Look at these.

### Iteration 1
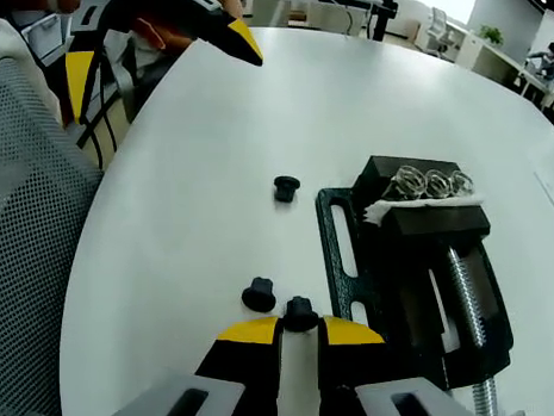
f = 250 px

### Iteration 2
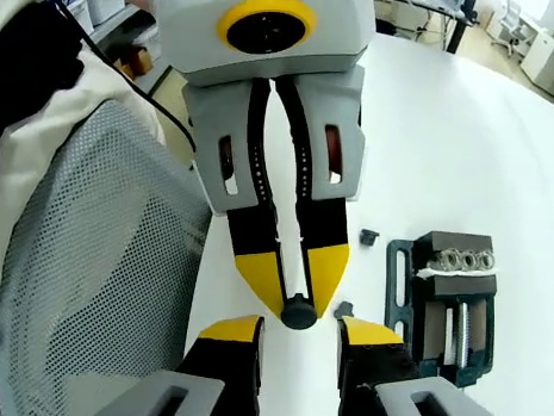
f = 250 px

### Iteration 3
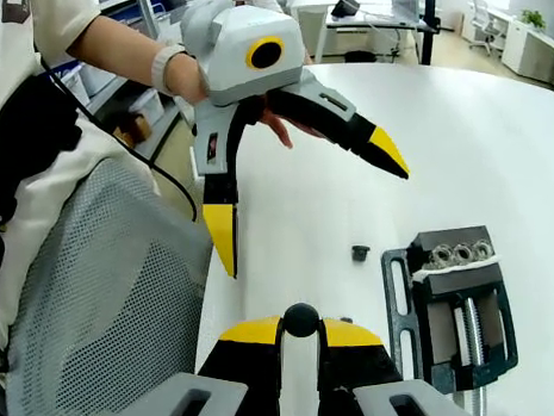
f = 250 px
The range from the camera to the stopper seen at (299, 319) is 120 mm.
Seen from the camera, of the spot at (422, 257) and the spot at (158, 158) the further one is the spot at (158, 158).
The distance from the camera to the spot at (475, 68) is 1960 mm.
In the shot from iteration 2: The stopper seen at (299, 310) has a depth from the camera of 117 mm.
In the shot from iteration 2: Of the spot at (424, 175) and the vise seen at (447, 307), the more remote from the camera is the spot at (424, 175).
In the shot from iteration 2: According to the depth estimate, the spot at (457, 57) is 423 mm from the camera.
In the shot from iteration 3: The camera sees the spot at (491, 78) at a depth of 442 mm.
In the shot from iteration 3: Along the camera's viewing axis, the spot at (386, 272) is 225 mm out.
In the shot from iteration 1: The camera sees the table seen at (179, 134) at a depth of 221 mm.
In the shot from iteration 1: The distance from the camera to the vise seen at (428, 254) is 131 mm.
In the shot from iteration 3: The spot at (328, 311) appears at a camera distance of 219 mm.
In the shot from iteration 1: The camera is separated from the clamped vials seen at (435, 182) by 135 mm.
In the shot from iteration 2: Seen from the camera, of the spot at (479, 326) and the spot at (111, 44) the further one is the spot at (111, 44).
